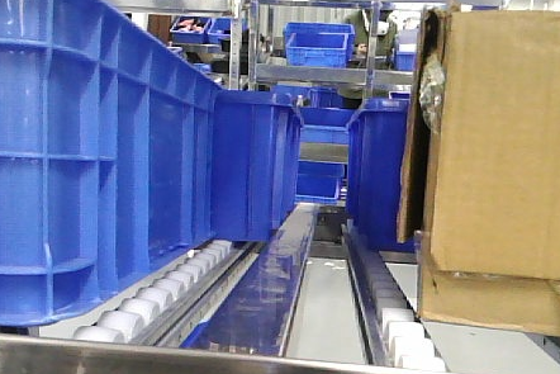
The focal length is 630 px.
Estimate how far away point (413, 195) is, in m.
0.409
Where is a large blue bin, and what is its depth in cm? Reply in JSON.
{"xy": [42, 131], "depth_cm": 29.2}
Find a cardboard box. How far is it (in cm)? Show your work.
Location: (549, 180)
Opposite edges: (542, 13), (542, 331)
Size in the image = 331 - 13 = 318 px
Real size ~ 18.9 cm
Depth = focal length * real size / size in the image = 630 * 18.9 / 318 = 37.4 cm
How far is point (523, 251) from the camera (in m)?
0.382
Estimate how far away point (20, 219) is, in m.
0.294
